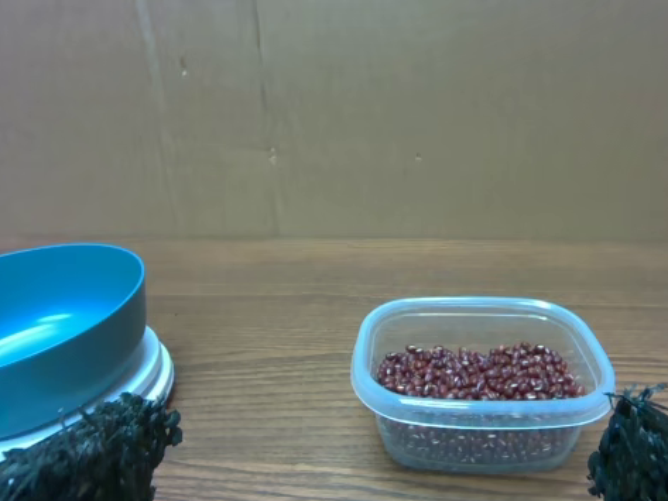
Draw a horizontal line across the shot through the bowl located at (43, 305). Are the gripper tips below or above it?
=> below
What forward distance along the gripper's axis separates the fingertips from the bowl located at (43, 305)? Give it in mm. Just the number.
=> 246
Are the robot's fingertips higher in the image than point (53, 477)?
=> yes
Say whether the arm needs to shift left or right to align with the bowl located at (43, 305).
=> left
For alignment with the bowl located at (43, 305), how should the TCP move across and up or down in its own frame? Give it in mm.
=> 284 to the left, 123 down
